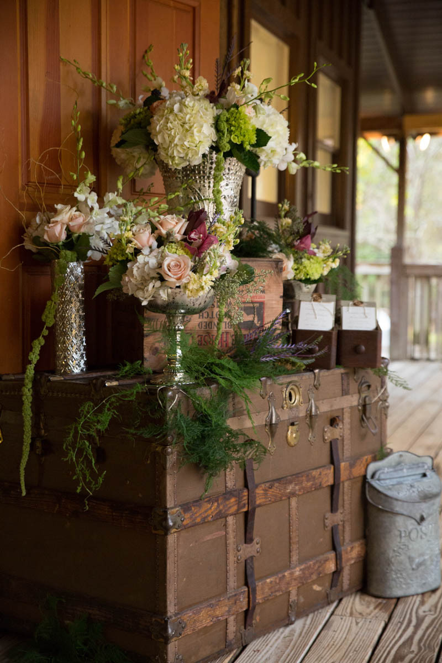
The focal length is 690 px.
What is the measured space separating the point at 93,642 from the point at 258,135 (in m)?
1.59

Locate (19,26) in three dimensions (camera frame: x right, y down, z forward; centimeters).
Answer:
(-64, -97, 219)

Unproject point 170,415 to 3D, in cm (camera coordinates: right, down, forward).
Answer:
(-13, 22, 182)

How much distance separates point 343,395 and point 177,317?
78cm

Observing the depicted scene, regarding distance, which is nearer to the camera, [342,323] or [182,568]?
[182,568]

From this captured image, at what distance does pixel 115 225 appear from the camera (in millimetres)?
2152

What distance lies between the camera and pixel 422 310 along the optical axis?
26.1ft

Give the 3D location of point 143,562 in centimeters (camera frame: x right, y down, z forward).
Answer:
(-21, 63, 187)

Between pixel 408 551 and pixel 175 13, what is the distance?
2.14 meters

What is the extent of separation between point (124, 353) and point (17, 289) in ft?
1.33

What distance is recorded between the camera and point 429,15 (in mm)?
5555

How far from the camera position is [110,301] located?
2369 mm

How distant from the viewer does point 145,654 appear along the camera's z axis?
189cm

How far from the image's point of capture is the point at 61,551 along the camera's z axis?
204 cm

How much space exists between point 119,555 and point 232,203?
1.18 meters

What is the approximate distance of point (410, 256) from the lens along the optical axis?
1454cm

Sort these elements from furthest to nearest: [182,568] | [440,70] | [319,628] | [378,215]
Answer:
[378,215] > [440,70] > [319,628] > [182,568]

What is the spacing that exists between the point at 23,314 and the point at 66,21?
979 mm

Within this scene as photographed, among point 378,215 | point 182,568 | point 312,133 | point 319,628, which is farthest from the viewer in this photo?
point 378,215

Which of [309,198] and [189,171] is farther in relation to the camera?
[309,198]

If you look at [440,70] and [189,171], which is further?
[440,70]

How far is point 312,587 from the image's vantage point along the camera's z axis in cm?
236

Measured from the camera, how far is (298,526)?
2291mm
